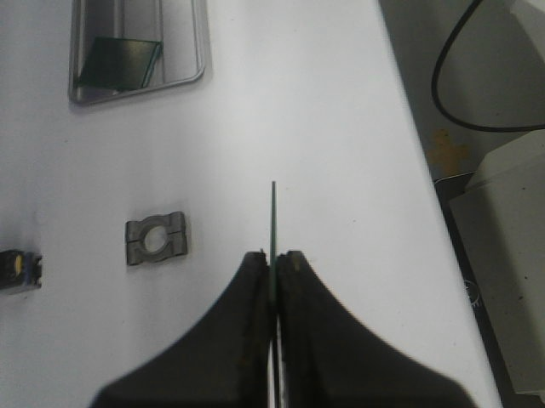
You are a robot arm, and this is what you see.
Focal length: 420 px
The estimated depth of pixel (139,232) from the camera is 36.0 centimeters.
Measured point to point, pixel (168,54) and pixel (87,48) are 8.9 centimeters apart.
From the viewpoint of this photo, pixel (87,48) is 44.2 centimeters away.
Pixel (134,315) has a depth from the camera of 34.9 centimeters.
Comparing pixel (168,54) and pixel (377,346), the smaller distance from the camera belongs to pixel (377,346).
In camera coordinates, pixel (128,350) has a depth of 34.0 centimeters.
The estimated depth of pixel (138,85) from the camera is 41.9 centimeters.
